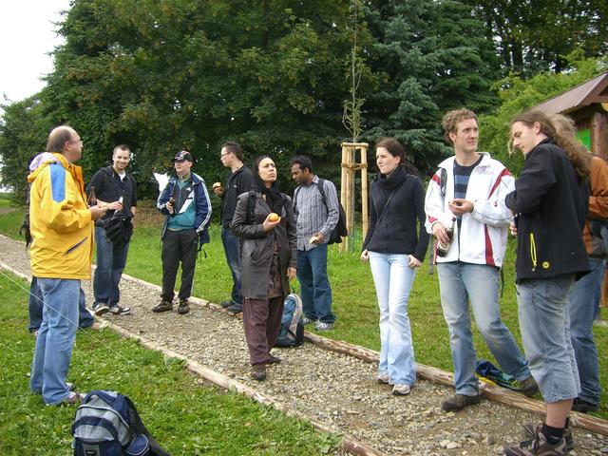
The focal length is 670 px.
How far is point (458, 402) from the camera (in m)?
4.175
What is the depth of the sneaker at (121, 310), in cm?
720.0
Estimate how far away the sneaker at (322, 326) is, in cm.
650.0
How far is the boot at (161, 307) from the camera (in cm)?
745.5
